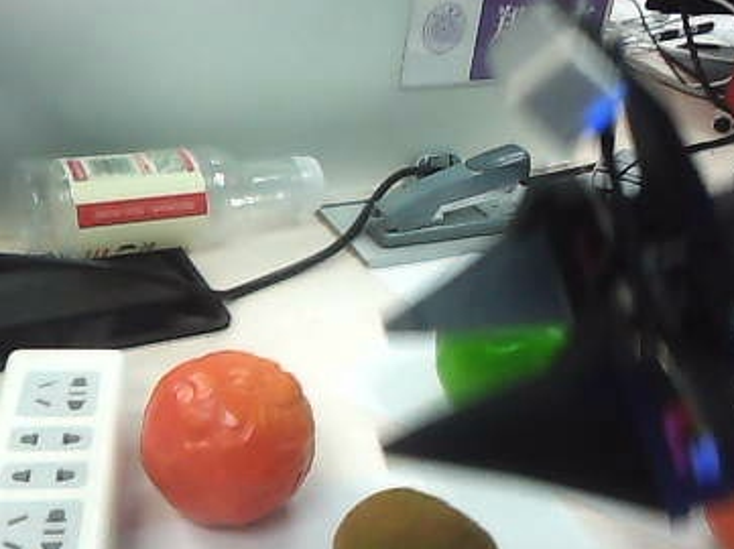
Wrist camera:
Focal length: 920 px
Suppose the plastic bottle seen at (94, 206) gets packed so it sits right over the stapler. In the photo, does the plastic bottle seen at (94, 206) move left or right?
right

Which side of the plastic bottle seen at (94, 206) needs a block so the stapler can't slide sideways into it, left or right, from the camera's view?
right

